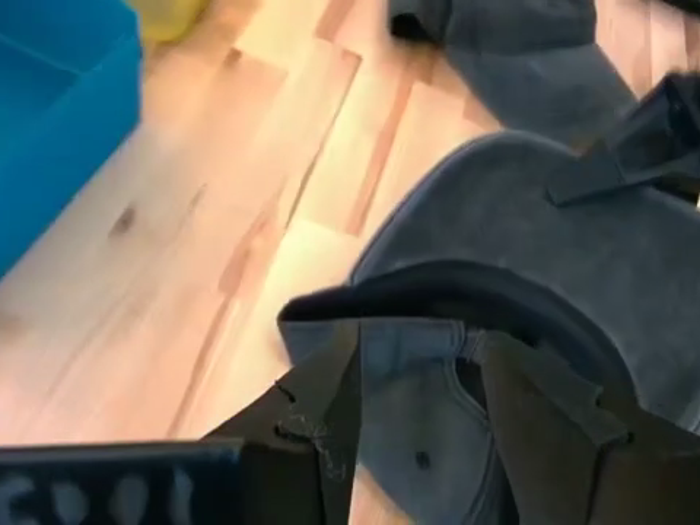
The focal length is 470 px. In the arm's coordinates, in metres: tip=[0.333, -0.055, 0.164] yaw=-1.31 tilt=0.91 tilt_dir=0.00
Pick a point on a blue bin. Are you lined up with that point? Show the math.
Blue bin: at (26, 63)
Where the gripper would land if it went straight down: (310, 452)
Error right in the image ≈ -0.194 m
Error up in the image ≈ 0.214 m
Image right, in the arm's axes = (cos(yaw), sin(yaw)) = (cos(-1.31), sin(-1.31)) = (0.258, -0.966)
Image up, in the arm's axes = (-sin(yaw), cos(yaw)) = (0.966, 0.258)
Move = error right * image right + error up * image up = -0.194 * (0.258, -0.966) + 0.214 * (0.966, 0.258) = (0.157, 0.243) m
New position = tip + move = (0.333, -0.055) + (0.157, 0.243) = (0.490, 0.188) m
Distance to move = sqrt(0.157^2 + 0.243^2) = 0.289 m
Lined up (within 0.02 m)? 0.289 >= 0.02, so no
